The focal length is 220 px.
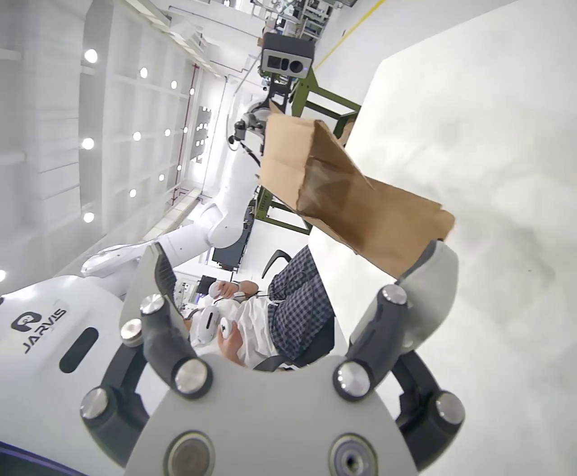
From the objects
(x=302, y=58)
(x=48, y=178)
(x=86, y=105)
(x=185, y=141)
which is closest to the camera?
(x=302, y=58)

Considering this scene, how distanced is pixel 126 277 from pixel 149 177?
20.408 feet

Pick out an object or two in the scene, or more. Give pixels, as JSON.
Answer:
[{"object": "carton", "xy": [351, 202]}]

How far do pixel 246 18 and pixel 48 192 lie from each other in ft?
15.659

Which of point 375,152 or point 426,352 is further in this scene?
point 375,152

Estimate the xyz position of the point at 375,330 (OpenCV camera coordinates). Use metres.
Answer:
(0.031, 0.034, 0.071)

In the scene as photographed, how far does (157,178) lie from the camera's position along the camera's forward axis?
5972mm

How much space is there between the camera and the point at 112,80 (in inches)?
147.01

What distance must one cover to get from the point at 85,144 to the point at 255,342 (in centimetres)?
512.2

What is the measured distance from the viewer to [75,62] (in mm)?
3113

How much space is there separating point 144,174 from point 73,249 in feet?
7.623

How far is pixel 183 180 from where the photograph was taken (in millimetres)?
6777

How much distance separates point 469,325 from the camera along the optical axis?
22.0 centimetres

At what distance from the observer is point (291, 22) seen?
3449mm

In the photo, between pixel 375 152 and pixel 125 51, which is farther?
pixel 125 51

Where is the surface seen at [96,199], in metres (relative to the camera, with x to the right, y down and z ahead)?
(-3.811, -0.638, 4.297)

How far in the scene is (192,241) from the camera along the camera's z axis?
546 mm

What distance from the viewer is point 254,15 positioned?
3849mm
